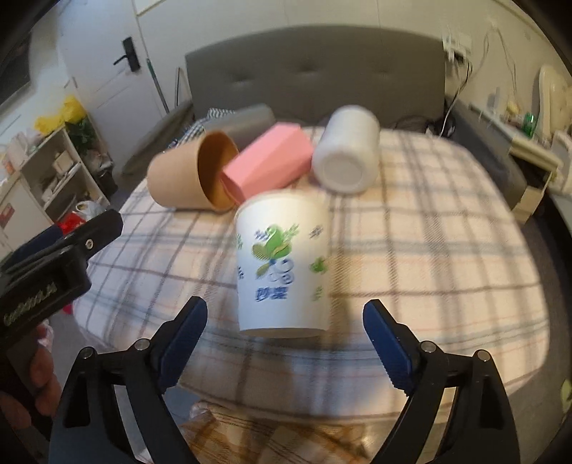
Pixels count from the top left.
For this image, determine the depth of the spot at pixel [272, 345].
0.145 metres
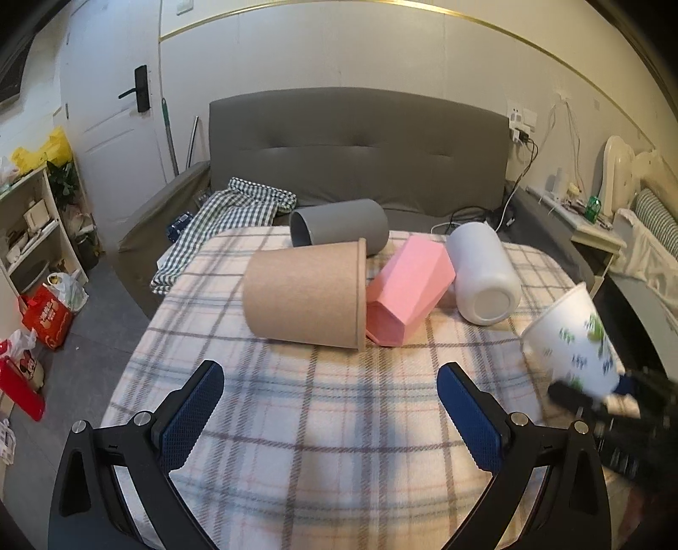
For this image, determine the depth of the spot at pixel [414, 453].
0.147 metres
